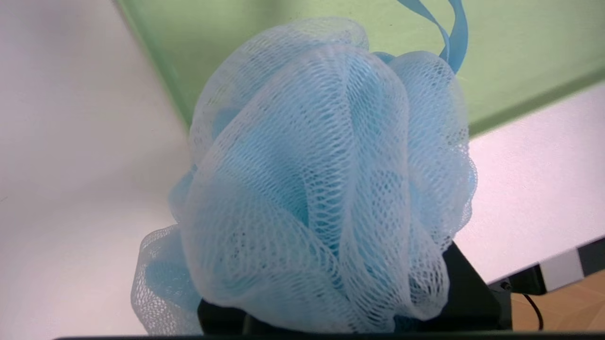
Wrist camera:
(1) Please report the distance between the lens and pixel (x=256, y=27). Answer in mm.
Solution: 205 mm
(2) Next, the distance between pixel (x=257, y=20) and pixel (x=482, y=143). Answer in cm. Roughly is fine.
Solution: 19 cm
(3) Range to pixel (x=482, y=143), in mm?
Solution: 238 mm
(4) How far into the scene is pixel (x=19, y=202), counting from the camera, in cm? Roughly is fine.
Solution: 22 cm
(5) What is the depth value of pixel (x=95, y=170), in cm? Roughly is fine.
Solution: 22 cm
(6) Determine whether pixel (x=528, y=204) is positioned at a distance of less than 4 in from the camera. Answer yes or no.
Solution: No
